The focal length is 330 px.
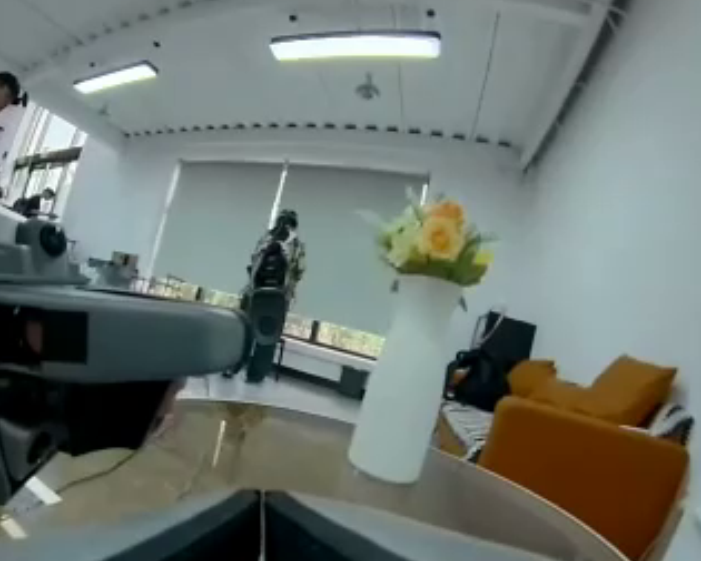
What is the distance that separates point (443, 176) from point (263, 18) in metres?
2.423

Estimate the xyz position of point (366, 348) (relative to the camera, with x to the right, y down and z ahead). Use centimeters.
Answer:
(19.1, 77.0, 383.7)

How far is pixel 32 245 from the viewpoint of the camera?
0.397 feet

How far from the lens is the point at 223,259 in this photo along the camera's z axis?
4.163m

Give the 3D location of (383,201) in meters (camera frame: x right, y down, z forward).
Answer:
(0.406, -0.931, 4.041)

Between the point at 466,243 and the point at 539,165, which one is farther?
the point at 539,165

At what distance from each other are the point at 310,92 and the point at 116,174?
11.357 ft

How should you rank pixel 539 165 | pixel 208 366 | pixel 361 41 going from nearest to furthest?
pixel 208 366 < pixel 361 41 < pixel 539 165

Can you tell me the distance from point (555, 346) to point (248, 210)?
3644 millimetres

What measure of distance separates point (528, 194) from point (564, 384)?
257.9cm

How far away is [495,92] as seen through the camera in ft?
9.577

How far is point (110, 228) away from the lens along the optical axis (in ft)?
14.239

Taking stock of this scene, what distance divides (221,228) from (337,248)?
1.586 meters

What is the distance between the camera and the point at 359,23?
240.5cm

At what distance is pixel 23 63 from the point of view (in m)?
2.509

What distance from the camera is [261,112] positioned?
3.844 m

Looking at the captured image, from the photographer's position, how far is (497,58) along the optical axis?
8.268 feet

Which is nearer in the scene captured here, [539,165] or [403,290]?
[403,290]

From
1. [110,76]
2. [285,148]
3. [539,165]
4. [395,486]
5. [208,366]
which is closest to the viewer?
[208,366]

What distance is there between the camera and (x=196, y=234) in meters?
4.259

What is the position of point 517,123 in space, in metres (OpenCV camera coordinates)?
(1.719, -1.576, 3.273)

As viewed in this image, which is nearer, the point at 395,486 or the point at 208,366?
the point at 208,366

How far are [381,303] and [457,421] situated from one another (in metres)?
2.392
